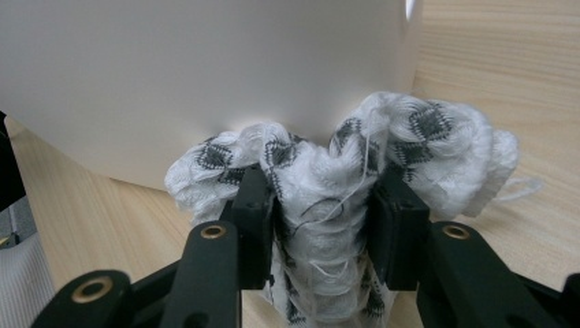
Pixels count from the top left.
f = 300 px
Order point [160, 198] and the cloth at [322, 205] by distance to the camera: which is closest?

The cloth at [322, 205]

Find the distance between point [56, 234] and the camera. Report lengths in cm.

21.9 centimeters

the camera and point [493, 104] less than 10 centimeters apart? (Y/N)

N

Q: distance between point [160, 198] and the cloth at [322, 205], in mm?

169 millimeters

